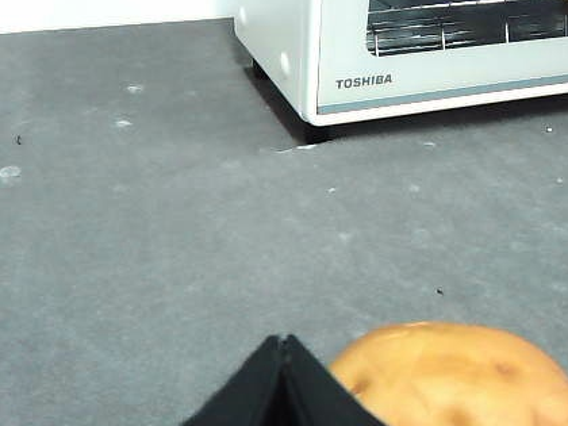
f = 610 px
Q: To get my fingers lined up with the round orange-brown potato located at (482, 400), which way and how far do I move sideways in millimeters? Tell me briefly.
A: 59 mm to the right, roughly.
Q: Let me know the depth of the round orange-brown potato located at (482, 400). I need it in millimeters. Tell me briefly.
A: About 183 mm from the camera.
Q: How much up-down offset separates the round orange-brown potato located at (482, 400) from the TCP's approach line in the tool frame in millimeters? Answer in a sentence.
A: Move 40 mm down.
